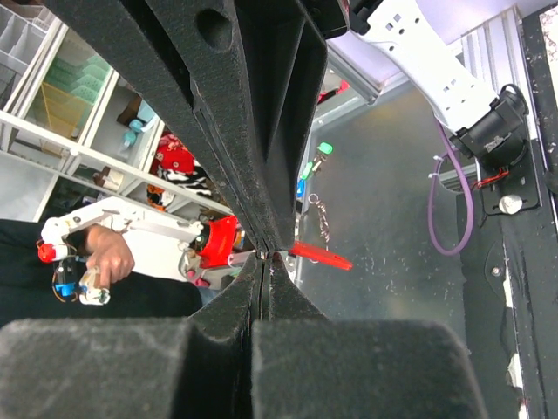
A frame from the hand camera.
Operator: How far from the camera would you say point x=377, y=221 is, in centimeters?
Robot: Approx. 67.7 cm
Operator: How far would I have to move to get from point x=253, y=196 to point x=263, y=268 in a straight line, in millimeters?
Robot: Approx. 26 mm
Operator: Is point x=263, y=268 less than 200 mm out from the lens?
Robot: Yes
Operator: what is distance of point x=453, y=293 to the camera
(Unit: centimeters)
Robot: Approx. 51.7 cm
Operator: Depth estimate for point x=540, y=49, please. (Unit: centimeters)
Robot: Approx. 55.1 cm
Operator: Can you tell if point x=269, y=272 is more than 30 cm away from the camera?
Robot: No
